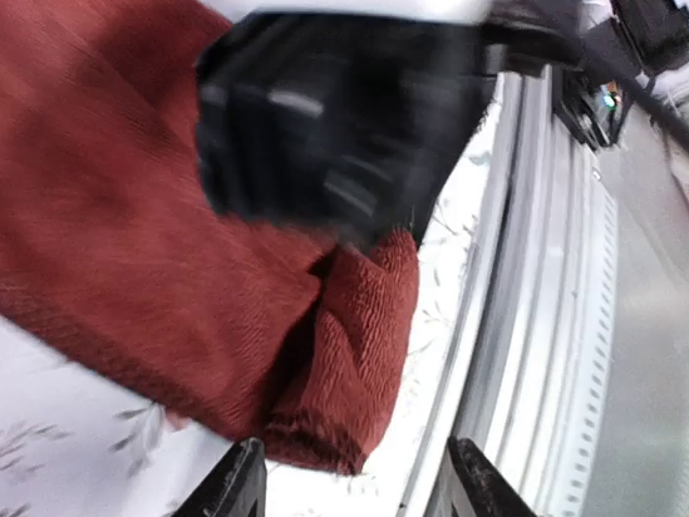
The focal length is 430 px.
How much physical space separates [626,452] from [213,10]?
426mm

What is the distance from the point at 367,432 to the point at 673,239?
0.555 metres

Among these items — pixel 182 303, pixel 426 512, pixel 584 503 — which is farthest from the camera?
pixel 584 503

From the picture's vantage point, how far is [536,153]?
0.911 ft

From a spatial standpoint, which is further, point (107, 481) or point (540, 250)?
point (540, 250)

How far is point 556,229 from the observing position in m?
0.271

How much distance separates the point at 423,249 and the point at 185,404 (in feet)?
0.411

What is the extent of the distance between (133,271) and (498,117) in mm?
241

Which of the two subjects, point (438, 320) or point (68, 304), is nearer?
point (68, 304)

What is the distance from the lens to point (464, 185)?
0.225 meters

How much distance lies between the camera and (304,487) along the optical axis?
145mm

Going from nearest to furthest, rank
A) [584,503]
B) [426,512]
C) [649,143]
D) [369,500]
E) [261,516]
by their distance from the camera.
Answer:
[261,516]
[369,500]
[426,512]
[584,503]
[649,143]

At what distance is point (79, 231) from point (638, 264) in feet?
1.439

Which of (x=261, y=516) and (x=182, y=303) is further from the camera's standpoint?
(x=182, y=303)

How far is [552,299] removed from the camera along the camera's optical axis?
25.2 cm

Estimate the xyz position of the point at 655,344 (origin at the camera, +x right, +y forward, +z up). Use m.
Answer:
(0.317, 0.353, -0.092)

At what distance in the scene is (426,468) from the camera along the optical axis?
0.644 feet

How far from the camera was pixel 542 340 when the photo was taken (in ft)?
0.783

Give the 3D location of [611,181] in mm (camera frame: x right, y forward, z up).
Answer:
(255, 349, 72)

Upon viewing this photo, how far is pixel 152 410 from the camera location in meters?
0.123

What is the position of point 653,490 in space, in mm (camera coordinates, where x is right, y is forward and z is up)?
(317, 319, -244)

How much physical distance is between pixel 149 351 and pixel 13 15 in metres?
0.133

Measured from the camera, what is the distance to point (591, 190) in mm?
317
